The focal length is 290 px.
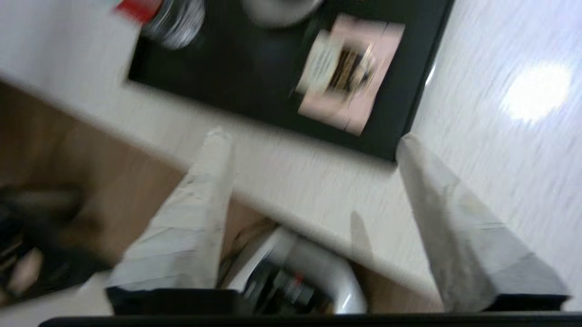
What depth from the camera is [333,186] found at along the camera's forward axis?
0.857ft

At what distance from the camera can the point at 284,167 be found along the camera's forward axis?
0.929 ft

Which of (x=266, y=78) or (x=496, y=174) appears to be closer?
(x=496, y=174)

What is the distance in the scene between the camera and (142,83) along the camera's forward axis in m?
0.373

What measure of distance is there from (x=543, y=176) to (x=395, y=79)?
0.124 m

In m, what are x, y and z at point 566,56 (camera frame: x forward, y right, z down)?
(0.195, 0.184, -0.072)

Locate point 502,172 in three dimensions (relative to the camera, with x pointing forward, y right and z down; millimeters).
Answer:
(208, 150, 6)

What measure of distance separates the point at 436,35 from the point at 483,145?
0.304ft

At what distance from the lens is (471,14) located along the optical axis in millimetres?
225

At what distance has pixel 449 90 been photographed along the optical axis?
22.8cm

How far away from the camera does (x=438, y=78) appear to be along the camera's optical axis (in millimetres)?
233

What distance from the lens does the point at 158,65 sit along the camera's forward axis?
36.2 centimetres

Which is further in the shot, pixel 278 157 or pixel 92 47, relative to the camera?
pixel 92 47

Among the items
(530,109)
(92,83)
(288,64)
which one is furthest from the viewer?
(92,83)

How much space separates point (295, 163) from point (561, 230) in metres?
0.200

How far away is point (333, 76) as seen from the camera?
0.840 feet

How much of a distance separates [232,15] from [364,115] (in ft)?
0.613

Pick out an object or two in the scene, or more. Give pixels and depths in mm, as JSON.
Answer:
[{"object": "sachet", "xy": [349, 72], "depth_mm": 250}]
